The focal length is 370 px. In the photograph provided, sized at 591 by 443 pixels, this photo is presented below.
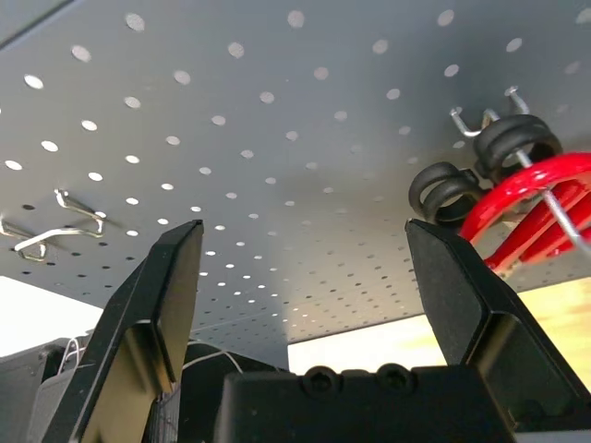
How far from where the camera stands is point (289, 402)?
5.7 cm

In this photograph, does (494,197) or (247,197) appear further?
(247,197)

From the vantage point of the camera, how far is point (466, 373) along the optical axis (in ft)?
0.207

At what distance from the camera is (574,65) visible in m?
0.156

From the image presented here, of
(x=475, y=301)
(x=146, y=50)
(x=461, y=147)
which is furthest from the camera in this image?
(x=461, y=147)

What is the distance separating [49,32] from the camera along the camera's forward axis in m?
0.124

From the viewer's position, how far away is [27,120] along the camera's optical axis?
15.1 centimetres

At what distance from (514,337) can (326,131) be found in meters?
0.120

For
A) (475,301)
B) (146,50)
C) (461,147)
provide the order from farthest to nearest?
(461,147) → (146,50) → (475,301)

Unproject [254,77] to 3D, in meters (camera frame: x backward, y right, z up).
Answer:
(-0.145, -0.016, 0.058)

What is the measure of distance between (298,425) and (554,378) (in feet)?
0.165

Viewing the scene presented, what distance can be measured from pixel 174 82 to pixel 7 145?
0.085 metres

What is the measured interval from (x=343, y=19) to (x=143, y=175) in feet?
0.391

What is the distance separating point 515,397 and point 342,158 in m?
0.133

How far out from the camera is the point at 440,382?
61 millimetres

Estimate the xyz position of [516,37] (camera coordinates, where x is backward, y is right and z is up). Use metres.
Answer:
(-0.142, 0.087, 0.073)

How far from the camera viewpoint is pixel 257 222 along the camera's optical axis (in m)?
0.229

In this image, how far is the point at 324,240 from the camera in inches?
10.02

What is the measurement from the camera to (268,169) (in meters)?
0.190

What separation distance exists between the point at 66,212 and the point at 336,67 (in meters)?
0.164

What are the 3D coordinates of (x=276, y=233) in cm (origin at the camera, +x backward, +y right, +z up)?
(-24.1, -1.2, -0.7)
